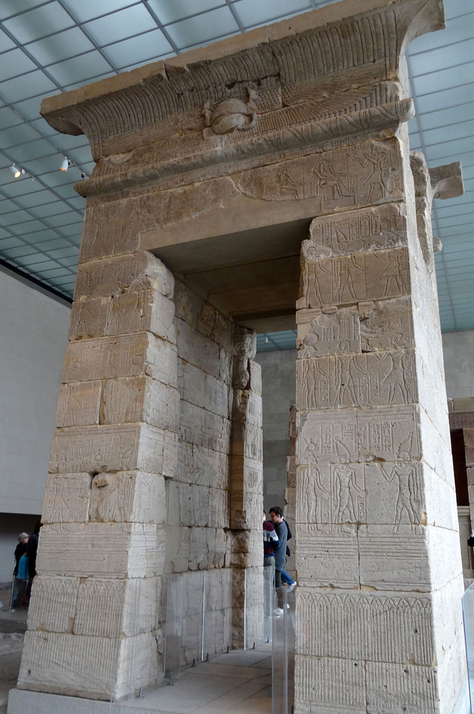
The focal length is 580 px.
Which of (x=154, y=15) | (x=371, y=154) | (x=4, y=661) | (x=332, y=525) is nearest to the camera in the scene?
(x=332, y=525)

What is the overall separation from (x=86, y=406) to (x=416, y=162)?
13.4ft

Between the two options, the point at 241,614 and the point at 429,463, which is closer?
the point at 429,463

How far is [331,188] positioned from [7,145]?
276 inches

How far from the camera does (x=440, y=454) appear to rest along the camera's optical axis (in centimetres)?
482

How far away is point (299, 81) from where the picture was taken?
5090mm

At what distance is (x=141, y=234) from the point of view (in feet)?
17.5

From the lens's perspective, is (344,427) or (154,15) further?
(154,15)

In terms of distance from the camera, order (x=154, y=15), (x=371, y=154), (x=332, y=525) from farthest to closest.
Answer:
(x=154, y=15) → (x=371, y=154) → (x=332, y=525)

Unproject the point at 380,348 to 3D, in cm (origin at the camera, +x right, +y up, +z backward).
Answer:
(104, 6, -416)

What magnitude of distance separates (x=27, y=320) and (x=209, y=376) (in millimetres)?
8309

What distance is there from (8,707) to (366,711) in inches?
103

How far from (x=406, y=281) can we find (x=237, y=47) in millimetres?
2574

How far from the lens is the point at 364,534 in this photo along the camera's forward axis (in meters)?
3.81

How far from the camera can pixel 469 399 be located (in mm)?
13445

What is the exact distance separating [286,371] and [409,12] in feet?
51.8

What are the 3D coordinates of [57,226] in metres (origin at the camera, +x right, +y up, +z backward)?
(-3.79, 2.75, -12.18)

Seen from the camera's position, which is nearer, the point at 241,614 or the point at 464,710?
the point at 464,710

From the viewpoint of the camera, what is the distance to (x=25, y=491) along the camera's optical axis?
12.5 meters

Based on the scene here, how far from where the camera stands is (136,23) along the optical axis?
7.37 m

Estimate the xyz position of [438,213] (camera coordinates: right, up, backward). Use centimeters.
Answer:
(407, 288, -1162)

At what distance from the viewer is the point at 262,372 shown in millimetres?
20516

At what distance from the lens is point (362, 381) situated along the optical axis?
13.5 feet
